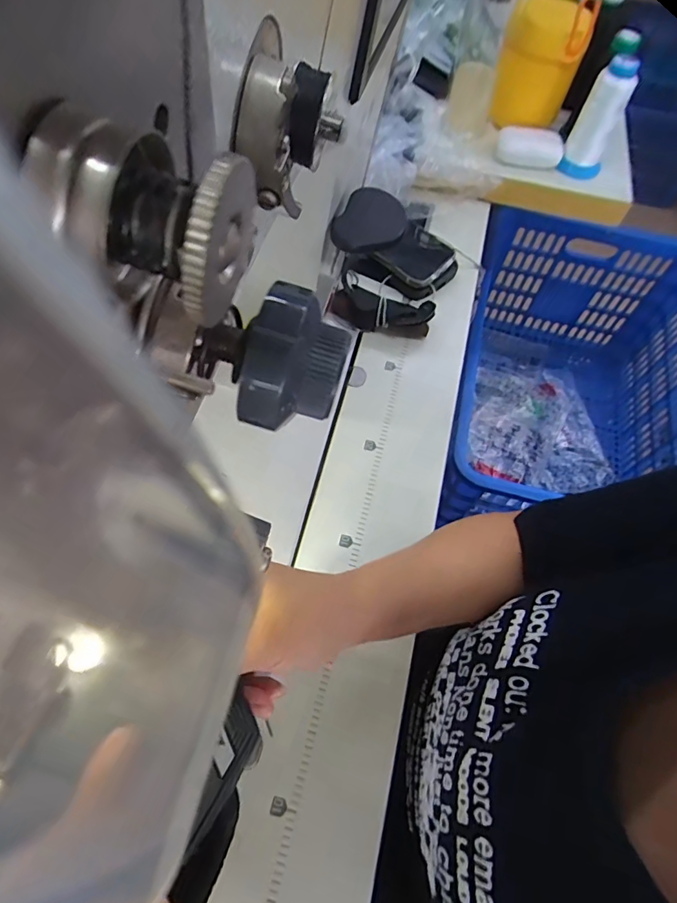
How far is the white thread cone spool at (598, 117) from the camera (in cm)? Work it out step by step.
Edges: (626, 55), (572, 178)
Physical size ≈ 16.6 cm
Apparent size = √((626 − 572)² + (178 − 55)²) = 134 px
Focal length ≈ 490 px
Distance = focal length × physical size / apparent size = 490 × 16.6 / 134 = 60.7 cm
